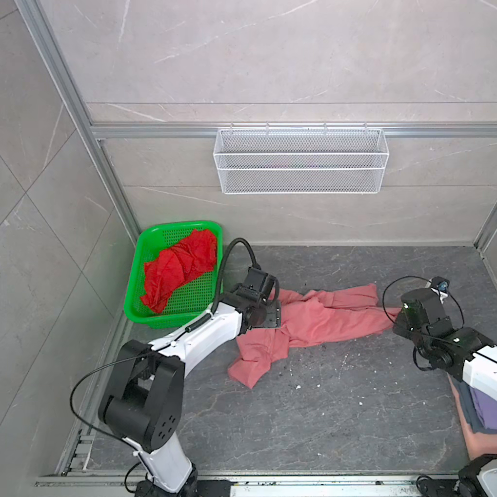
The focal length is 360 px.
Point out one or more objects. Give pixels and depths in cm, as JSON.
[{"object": "folded grey t-shirt", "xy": [476, 424], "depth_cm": 80.2}, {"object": "red t-shirt in basket", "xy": [199, 251], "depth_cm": 114.7}, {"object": "white wire mesh basket", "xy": [245, 165], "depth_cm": 89.8}]
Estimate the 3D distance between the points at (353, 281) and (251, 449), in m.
0.57
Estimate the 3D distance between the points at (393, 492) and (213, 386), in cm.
48.2
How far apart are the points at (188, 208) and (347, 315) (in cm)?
62.2
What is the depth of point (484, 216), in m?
1.18
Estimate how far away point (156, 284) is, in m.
1.03
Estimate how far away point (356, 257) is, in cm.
120.5
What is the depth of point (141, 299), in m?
1.01
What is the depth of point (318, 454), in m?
0.81
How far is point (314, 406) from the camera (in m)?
0.88
